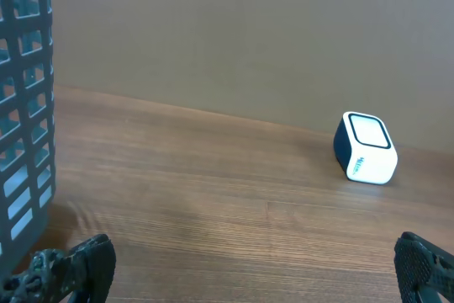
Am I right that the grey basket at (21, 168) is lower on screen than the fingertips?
no
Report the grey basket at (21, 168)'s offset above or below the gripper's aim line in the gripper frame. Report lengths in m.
down by 0.028 m
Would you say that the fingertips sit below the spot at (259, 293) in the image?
no
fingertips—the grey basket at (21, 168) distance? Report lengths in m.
0.206 m
